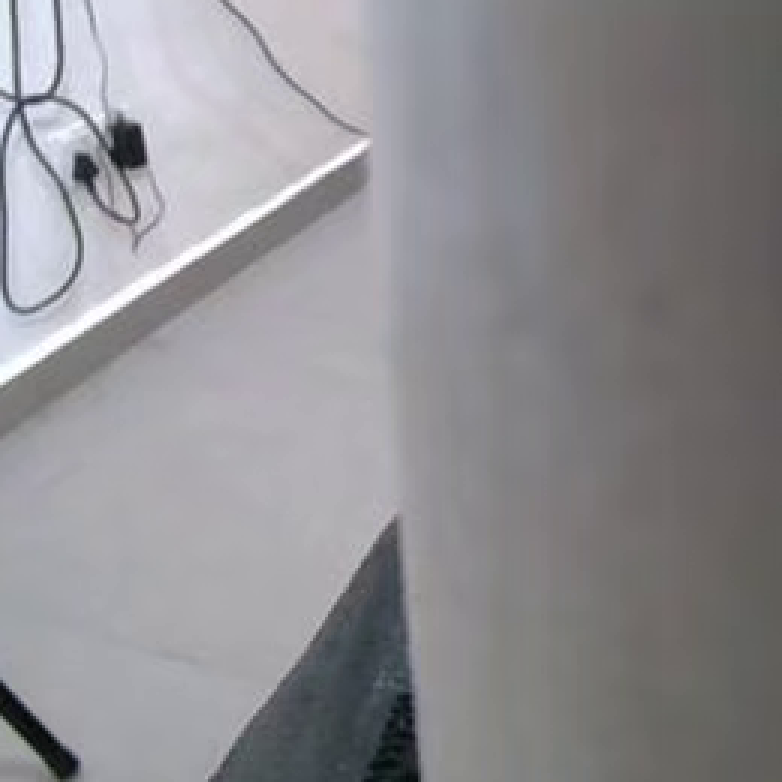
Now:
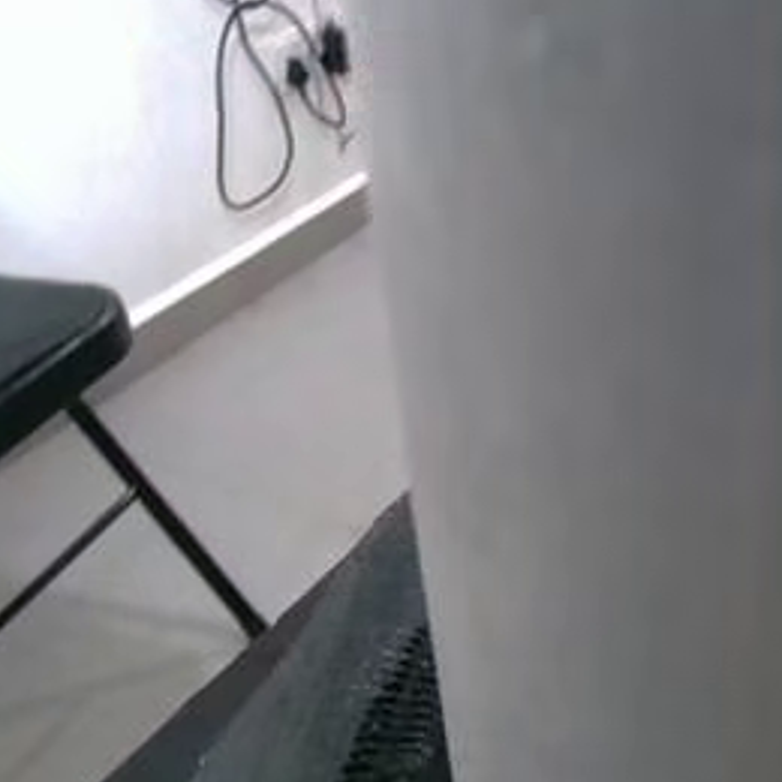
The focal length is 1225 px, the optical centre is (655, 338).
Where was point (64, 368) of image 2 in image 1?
out of view
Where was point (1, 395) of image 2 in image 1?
out of view
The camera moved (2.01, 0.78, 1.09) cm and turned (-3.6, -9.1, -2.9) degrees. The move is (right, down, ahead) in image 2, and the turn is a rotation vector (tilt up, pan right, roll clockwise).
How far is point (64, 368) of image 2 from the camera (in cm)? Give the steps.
In image 1: out of view, so can't triangulate
Estimated depth: about 90.2 cm
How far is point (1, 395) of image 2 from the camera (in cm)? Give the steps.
In image 1: out of view, so can't triangulate
Estimated depth: about 86.9 cm
